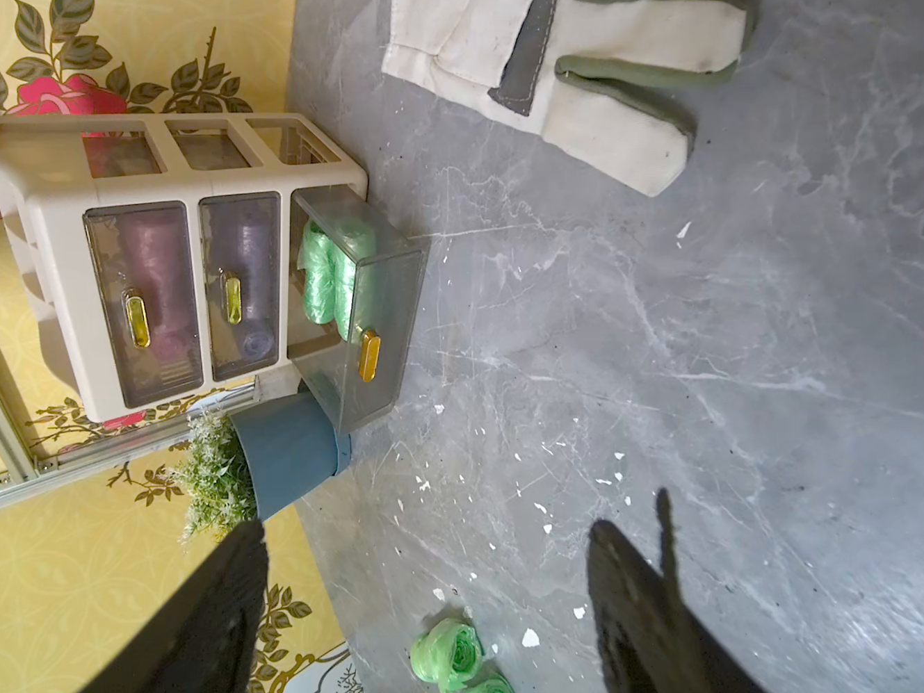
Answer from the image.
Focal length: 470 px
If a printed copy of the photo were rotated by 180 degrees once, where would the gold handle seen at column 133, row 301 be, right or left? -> right
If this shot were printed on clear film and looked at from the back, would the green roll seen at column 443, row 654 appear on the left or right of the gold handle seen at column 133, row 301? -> left
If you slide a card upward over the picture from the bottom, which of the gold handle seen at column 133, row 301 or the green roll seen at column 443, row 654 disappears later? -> the gold handle
